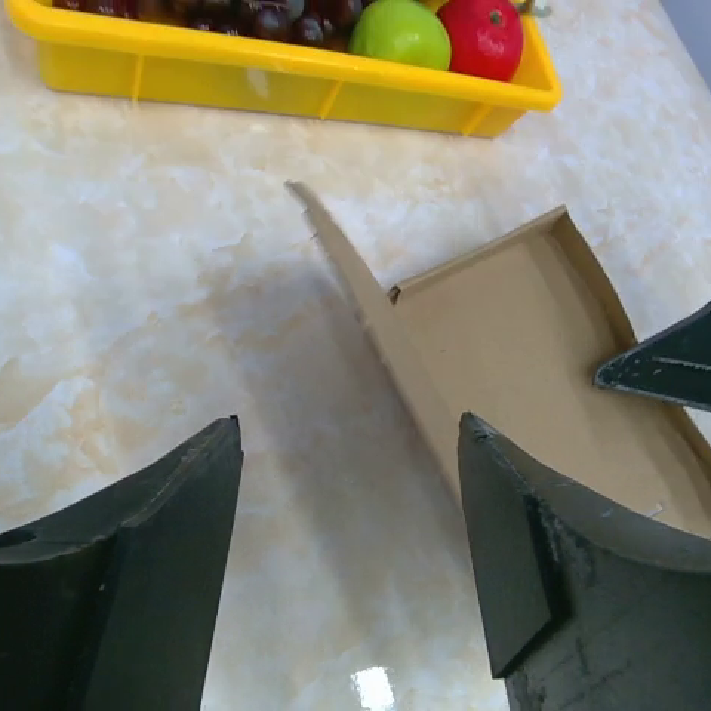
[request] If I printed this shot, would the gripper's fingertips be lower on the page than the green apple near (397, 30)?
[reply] Yes
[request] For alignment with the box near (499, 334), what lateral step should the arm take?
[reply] 10.3 cm right
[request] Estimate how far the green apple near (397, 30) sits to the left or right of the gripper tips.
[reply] 3.1 cm right
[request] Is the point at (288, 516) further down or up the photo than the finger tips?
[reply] Down
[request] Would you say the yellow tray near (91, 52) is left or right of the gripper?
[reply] Left
